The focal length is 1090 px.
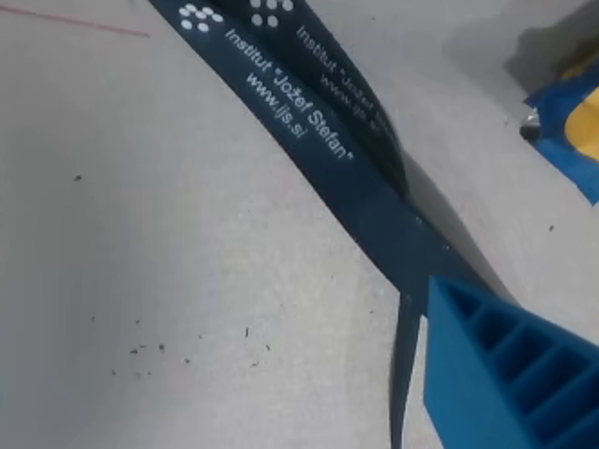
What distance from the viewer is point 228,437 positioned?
38.7cm

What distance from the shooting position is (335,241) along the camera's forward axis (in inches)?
14.24

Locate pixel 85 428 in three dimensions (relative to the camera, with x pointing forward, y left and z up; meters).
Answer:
(0.382, 0.076, -0.072)

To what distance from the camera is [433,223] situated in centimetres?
36.2

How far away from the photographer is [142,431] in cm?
38.4

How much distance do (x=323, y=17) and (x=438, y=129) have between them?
0.169ft

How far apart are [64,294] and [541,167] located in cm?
16.1

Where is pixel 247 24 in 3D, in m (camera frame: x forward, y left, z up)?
(0.327, 0.016, 0.059)

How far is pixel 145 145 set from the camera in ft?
1.129

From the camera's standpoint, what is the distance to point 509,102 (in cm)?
34.9

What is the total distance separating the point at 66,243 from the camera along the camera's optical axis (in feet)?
1.164

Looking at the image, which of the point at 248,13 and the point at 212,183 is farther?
the point at 212,183

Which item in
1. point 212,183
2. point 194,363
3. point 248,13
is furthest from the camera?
point 194,363

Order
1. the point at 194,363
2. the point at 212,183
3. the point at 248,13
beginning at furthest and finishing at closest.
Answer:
the point at 194,363 > the point at 212,183 > the point at 248,13

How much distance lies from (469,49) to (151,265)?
4.78 inches

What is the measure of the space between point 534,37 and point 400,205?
6.4cm

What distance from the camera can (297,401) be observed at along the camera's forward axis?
1.259ft

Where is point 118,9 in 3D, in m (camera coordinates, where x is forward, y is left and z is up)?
(0.328, 0.054, 0.064)

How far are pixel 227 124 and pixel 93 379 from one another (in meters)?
0.103

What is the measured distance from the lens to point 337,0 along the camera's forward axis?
33.2 centimetres

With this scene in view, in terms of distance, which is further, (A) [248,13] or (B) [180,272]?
(B) [180,272]

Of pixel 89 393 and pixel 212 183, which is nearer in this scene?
pixel 212 183
